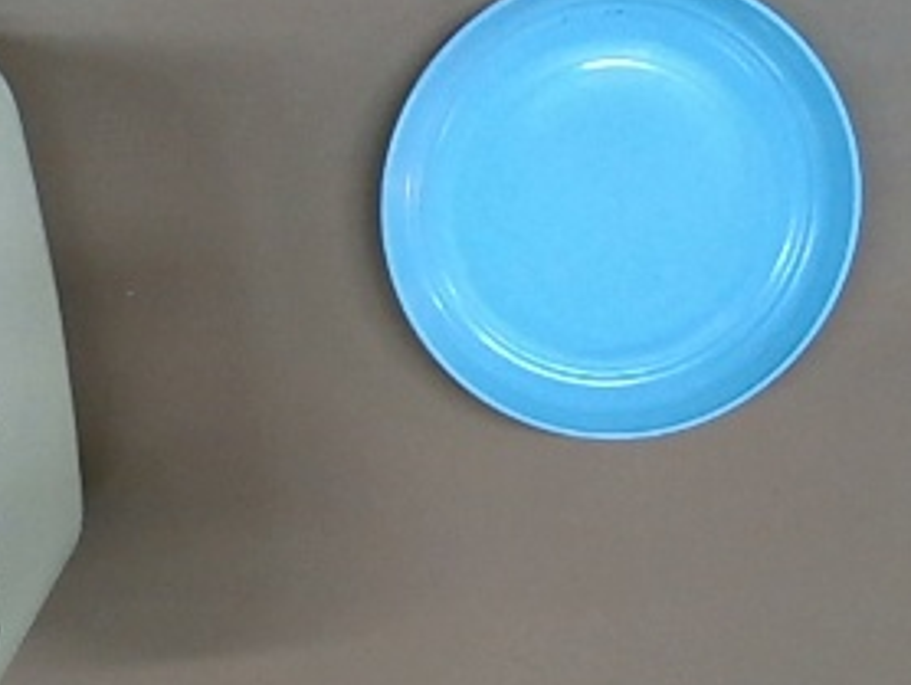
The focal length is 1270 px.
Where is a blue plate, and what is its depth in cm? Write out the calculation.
Pixel: (624, 165)
Edges: (381, 201), (860, 201)
Size in the image = 860 - 381 = 479 px
Real size ≈ 20.1 cm
Distance from the camera = focal length · real size / size in the image = 1270 · 20.1 / 479 = 53.3 cm
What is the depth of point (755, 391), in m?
0.55
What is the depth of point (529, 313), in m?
0.55
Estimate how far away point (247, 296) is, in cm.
55.1
